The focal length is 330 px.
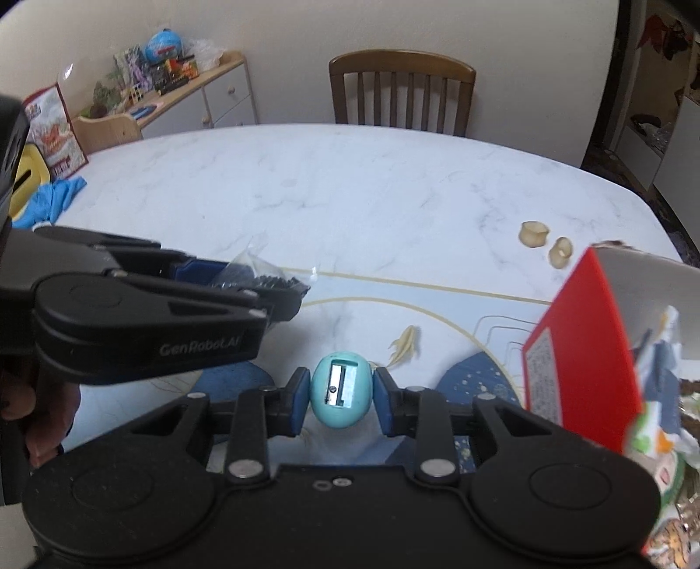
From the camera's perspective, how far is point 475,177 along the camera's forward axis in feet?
1.176

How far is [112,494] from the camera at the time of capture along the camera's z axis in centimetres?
3.9

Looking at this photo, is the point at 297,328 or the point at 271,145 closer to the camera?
the point at 297,328

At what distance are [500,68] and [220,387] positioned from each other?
1156 millimetres

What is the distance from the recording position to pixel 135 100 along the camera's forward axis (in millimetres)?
705

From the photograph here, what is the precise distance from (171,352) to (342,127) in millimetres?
464

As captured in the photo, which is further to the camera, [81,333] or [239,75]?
[239,75]

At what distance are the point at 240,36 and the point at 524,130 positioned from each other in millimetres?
1060

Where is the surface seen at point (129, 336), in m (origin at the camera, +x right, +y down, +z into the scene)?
(-0.058, 0.010, 0.074)

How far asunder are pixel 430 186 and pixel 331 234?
13.5cm

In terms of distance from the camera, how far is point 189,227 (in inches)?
12.93

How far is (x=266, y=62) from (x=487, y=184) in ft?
3.248

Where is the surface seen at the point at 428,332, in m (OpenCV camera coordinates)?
(0.062, 0.025, 0.235)

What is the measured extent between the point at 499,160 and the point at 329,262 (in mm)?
298

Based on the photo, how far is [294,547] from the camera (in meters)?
0.038

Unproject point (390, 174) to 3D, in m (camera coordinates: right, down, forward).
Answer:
(0.055, -0.146, 0.363)

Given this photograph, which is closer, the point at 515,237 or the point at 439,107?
the point at 515,237

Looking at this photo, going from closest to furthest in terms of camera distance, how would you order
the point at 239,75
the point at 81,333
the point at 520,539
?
the point at 520,539 < the point at 81,333 < the point at 239,75

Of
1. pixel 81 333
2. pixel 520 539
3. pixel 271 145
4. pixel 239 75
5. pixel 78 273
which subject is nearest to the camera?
pixel 520 539

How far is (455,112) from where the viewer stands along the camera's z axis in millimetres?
891

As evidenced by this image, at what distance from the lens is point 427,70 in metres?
0.793

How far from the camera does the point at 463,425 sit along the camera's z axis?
86mm

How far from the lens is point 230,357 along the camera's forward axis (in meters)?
0.112
